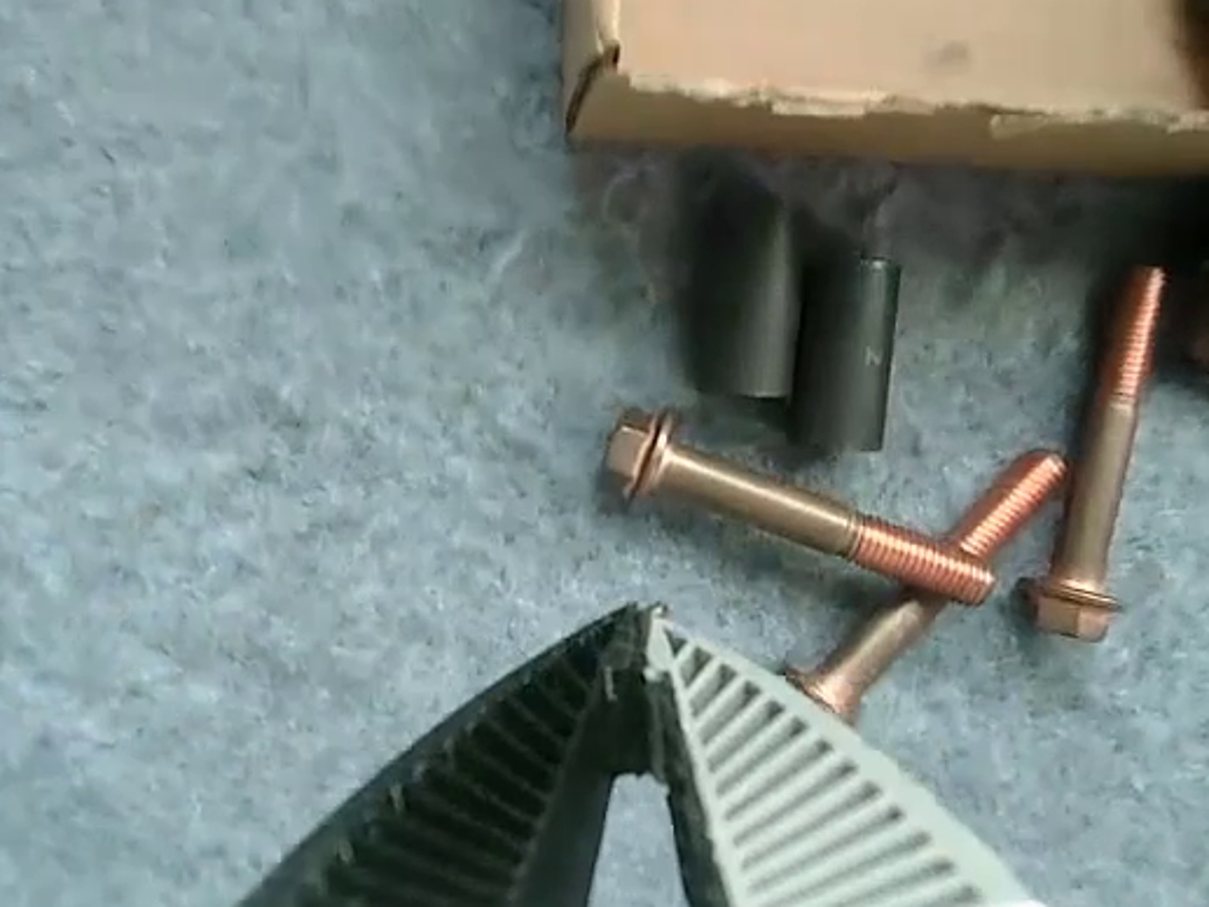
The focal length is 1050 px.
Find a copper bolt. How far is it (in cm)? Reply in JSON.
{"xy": [644, 454], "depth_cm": 18.5}
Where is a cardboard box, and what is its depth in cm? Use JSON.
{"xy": [988, 45], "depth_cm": 20.4}
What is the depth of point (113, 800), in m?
0.188
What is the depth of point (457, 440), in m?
0.193
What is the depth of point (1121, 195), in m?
0.213
